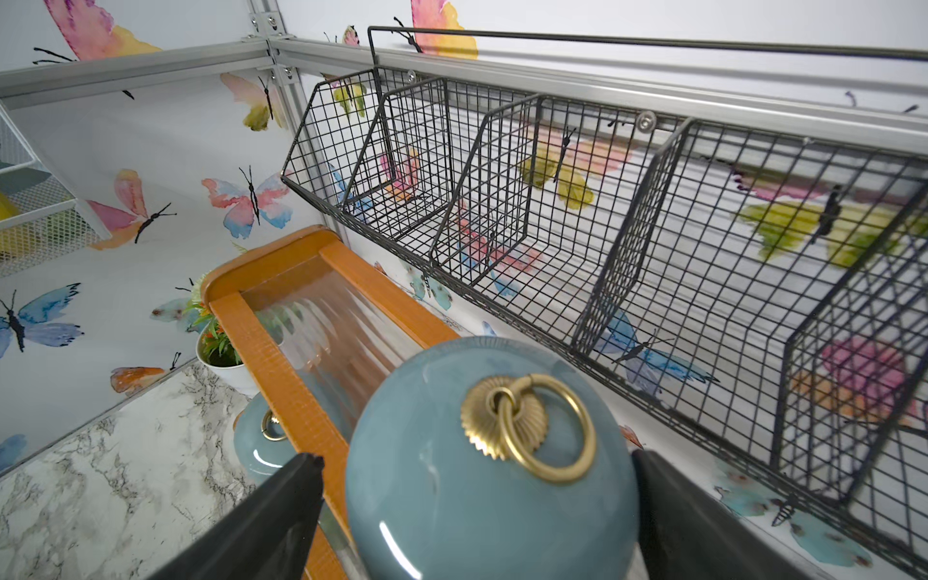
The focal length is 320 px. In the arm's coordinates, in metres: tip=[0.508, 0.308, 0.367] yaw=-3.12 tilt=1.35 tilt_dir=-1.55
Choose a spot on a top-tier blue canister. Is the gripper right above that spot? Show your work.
Top-tier blue canister: pixel (491, 466)
Spot straight below the gripper: (468, 473)
Offset right in the picture ≈ 0.005 m
Offset up in the picture ≈ -0.009 m (as if seen from straight overhead; perspective puts the point's pixel above the landing spot)
Picture right, in the arm's axes = (cos(yaw), sin(yaw)) = (cos(-3.12), sin(-3.12)) = (-1.000, -0.022)
Picture up, in the arm's axes = (-sin(yaw), cos(yaw)) = (0.022, -1.000)
Move = offset right × picture right + offset up × picture up = 0.005 × (-1.000, -0.022) + (-0.009) × (0.022, -1.000) = (-0.005, 0.009) m
Target = tip + move = (0.508, 0.308) + (-0.005, 0.009) = (0.503, 0.317) m
Distance to move = √((-0.005)² + 0.009²) = 0.010 m
Lined up (within 0.02 m)? 0.010 < 0.02, so yes
